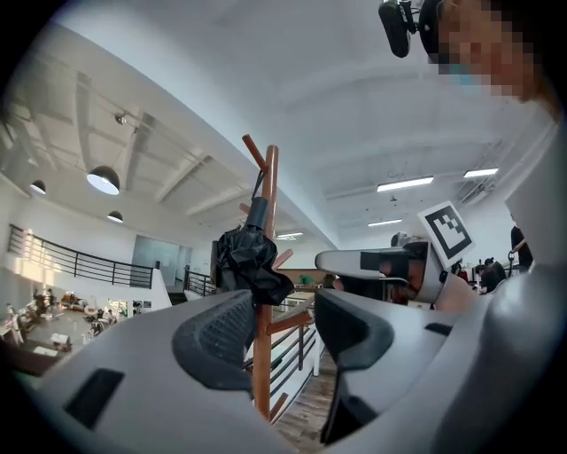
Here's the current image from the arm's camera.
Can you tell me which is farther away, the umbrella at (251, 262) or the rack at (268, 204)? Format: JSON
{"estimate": "rack"}
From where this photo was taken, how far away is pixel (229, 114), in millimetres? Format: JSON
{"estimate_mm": 842}
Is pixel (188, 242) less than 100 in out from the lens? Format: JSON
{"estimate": false}
